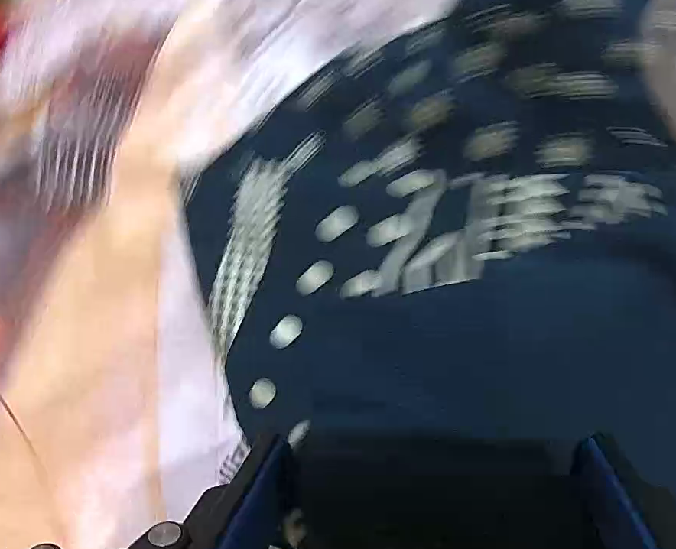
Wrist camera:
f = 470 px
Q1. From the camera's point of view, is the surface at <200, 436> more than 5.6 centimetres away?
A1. yes

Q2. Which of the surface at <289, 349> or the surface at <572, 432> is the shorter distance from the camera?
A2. surface at <572, 432>

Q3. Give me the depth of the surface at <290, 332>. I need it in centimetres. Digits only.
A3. 14

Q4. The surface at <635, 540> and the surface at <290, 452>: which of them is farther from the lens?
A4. surface at <290, 452>

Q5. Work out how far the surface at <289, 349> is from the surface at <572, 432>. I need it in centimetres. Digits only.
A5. 8

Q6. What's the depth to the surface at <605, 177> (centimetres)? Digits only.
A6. 12

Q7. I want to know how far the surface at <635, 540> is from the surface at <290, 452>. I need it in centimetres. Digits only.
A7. 8

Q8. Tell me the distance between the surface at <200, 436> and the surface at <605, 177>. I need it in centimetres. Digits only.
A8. 15

